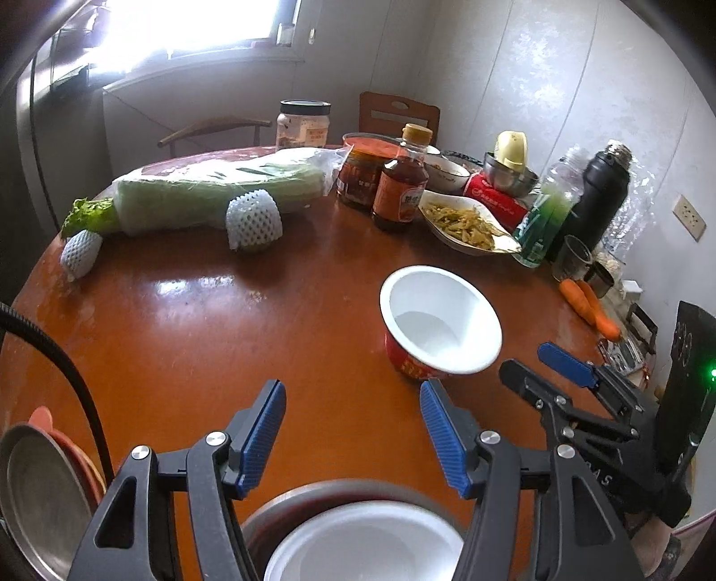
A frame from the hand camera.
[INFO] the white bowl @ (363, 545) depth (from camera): 105 millimeters
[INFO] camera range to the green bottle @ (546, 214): 330 millimeters
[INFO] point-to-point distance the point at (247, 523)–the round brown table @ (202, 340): 159 millimeters
